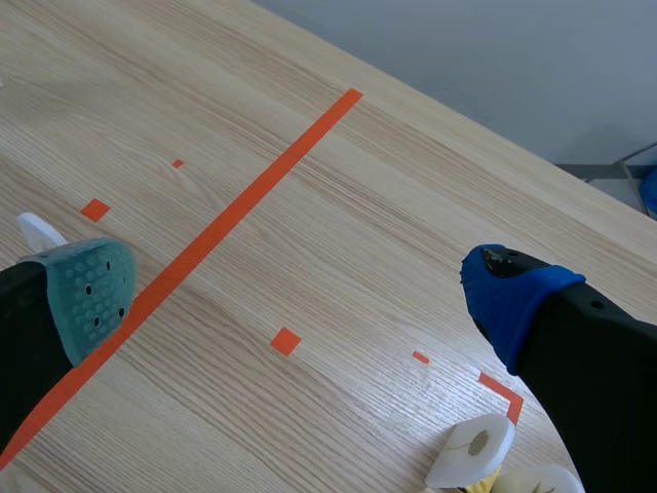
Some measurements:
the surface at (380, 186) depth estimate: 18 in
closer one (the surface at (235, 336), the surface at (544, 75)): the surface at (235, 336)
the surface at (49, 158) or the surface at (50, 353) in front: the surface at (50, 353)
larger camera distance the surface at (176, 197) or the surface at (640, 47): the surface at (640, 47)
